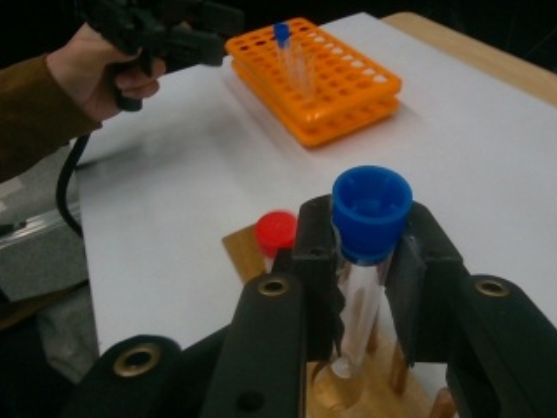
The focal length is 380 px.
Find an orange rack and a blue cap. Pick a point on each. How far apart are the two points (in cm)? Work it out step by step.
Orange rack: at (329, 93), depth ≈ 39.7 cm
Blue cap: at (371, 195), depth ≈ 9.0 cm
Gap across the image ≈ 11.9 cm
Depth gap = 39.7 - 9.0 = 30.7 cm
Total distance = √(gap across the image² + depth gap²) = √(11.9² + 30.7²) = 32.9 cm
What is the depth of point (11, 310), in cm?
41.3
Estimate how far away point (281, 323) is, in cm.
6.2
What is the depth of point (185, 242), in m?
0.34
